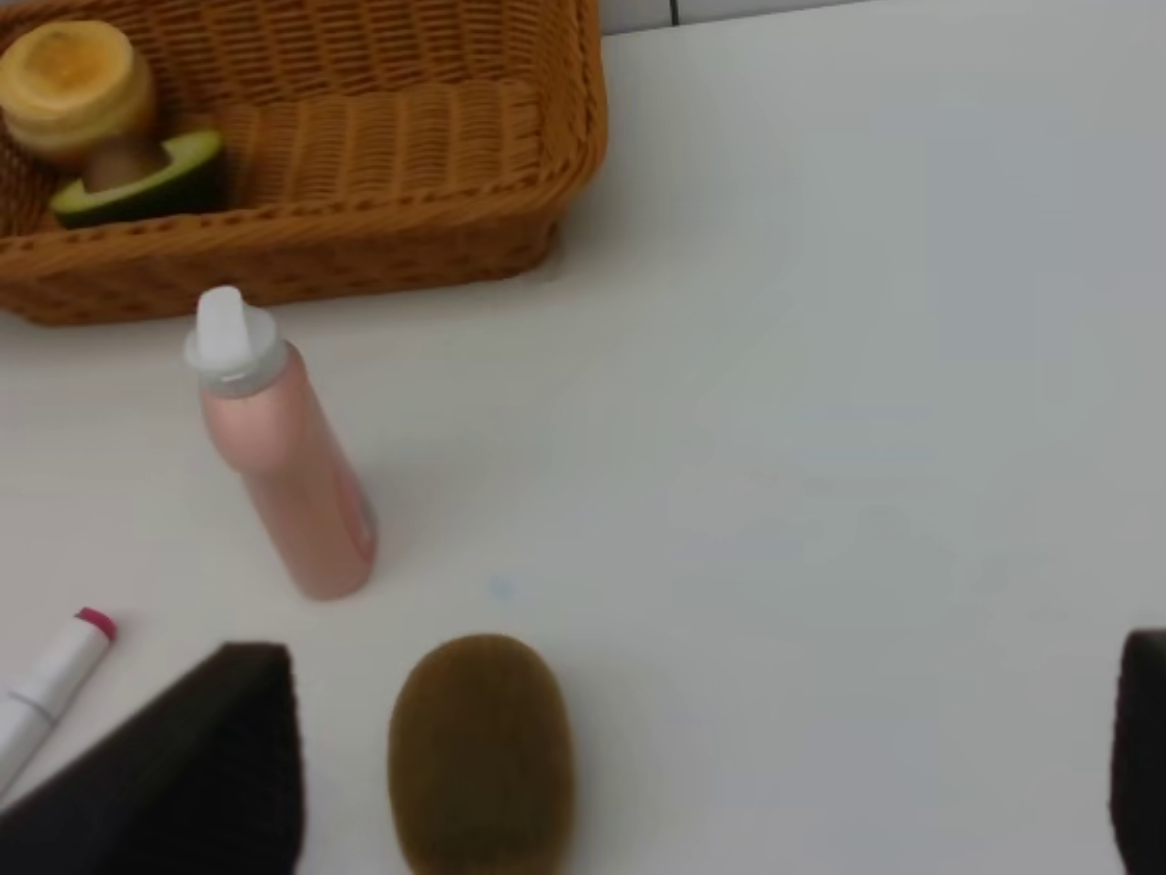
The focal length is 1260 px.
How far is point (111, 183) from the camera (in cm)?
52.6
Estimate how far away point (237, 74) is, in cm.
62.7
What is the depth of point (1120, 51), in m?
0.612
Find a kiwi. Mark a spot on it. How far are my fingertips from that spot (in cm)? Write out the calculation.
Where the fingertips would meet: at (714, 703), depth ≈ 12.0 cm
Kiwi: at (480, 750), depth ≈ 36.6 cm
Forward = object depth - fingertip depth = 36.6 - 12.0 = 24.6 cm
Right of the fingertips ≈ -5.8 cm
Down from the fingertips ≈ 7.6 cm
Total distance = √(forward² + right² + down²) = √(24.6² + (-5.8)² + 7.6²) = 26.4 cm
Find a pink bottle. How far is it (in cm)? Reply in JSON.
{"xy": [294, 467], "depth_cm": 39.0}
